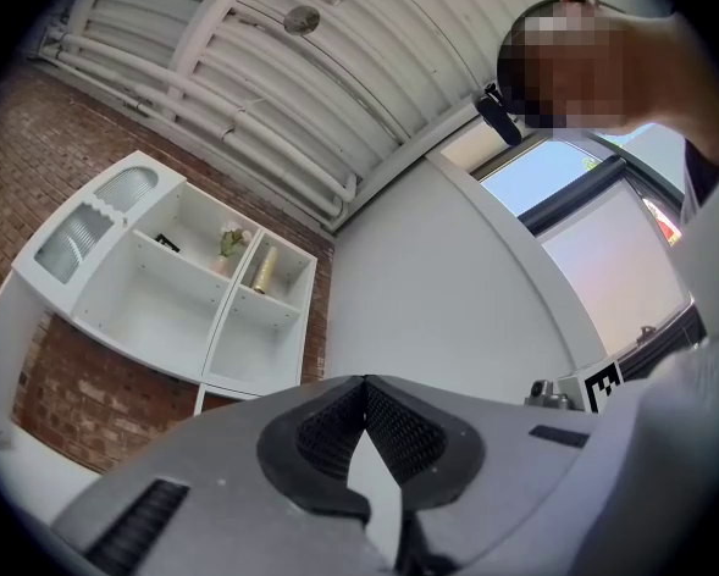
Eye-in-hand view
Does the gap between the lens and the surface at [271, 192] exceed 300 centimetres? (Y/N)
N

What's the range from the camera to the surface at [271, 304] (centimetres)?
approximately 67.2 centimetres

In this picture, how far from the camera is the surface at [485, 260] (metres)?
approximately 0.606 metres

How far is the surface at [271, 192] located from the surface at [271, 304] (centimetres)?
approximately 105.5 centimetres

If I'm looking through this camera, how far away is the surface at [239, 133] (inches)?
approximately 35.4 inches

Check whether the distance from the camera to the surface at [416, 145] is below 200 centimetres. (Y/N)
Y

